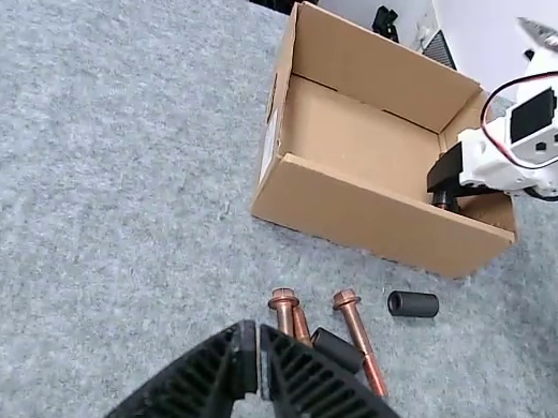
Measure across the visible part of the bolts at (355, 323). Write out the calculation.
Actual size ≈ 6.7 cm
Edges: (340, 290), (384, 383)
Size in pixels = √((384 - 340)² + (383 - 290)²) = 103 px
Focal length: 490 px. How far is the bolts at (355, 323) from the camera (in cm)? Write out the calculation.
Depth = focal length × actual size / size in pixels = 490 × 6.7 / 103 = 31.9 cm
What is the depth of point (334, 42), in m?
0.43
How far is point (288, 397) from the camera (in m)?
0.10
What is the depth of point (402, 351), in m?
0.34
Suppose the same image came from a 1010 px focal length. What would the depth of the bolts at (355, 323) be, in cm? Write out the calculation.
Depth = focal length × actual size / size in pixels = 1010 × 6.7 / 103 = 65.7 cm
